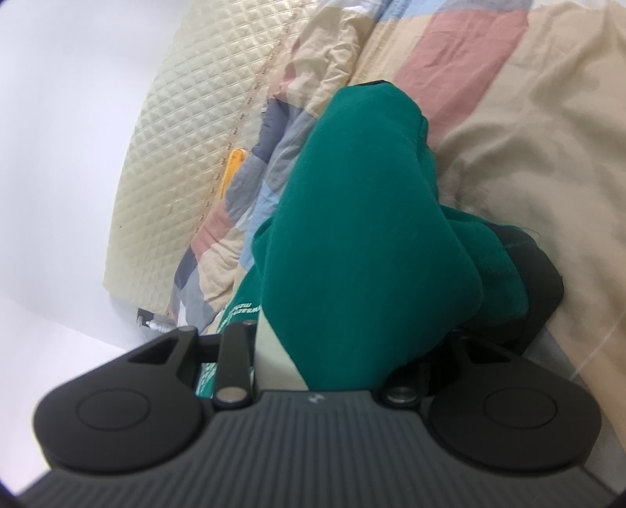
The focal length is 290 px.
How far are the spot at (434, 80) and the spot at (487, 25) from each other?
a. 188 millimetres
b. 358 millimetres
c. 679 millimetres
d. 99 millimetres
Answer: d. 99 millimetres
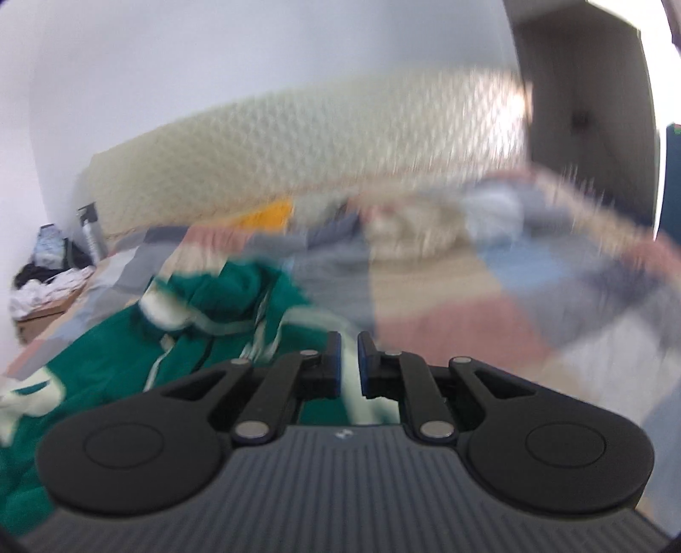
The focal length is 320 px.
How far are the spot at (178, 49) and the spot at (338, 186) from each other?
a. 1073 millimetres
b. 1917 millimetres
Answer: a. 1073 millimetres
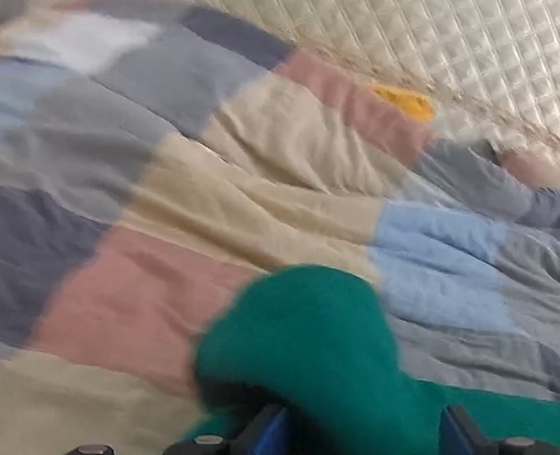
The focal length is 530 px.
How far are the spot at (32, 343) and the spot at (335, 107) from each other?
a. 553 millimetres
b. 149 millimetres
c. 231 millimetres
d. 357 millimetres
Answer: a. 553 millimetres
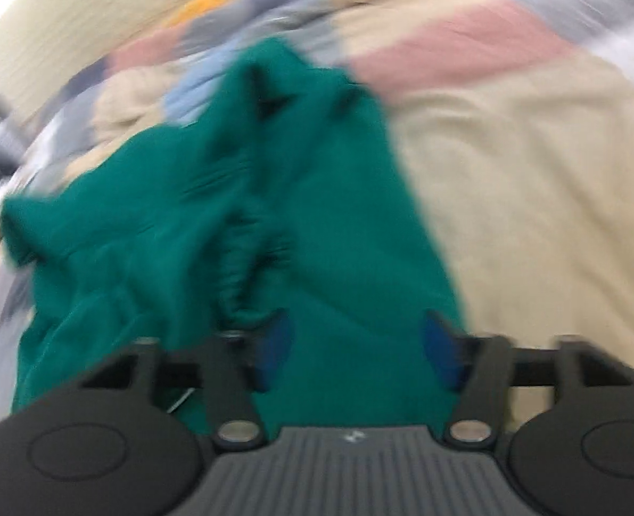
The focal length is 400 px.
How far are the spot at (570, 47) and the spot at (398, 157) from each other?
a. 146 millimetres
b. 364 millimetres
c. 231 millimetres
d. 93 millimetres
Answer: c. 231 millimetres
